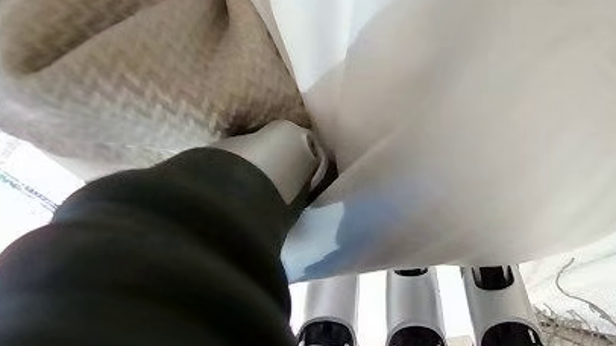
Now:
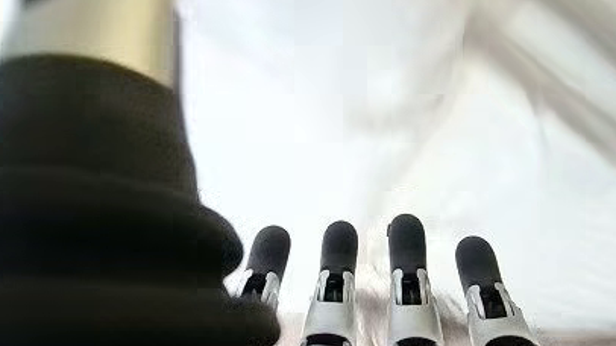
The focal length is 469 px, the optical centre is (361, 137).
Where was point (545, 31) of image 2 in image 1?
out of view
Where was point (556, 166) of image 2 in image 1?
out of view
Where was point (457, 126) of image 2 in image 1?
out of view
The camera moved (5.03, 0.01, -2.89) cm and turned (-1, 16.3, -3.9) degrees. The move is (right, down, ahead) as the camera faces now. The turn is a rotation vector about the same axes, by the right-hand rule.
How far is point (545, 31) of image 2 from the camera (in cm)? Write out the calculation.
Match in image 1: out of view, so can't triangulate
Depth ≈ 34.8 cm
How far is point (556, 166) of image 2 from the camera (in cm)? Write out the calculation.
Match in image 1: out of view, so can't triangulate
Depth ≈ 37.2 cm
